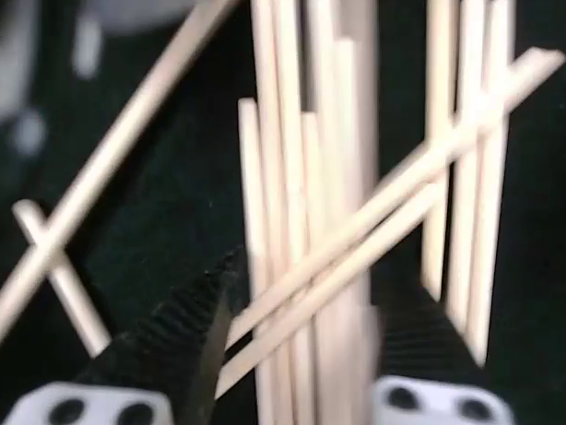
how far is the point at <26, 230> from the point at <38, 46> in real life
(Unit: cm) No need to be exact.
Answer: Approximately 5 cm.
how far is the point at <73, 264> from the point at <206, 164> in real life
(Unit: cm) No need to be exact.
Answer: Approximately 5 cm.
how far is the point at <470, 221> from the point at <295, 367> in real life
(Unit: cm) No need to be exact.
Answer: Approximately 7 cm.
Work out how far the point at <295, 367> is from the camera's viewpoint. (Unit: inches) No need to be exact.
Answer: Approximately 5 in.
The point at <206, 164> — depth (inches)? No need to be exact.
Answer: Approximately 5 in.
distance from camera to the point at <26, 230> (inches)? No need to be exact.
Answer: Approximately 5 in.
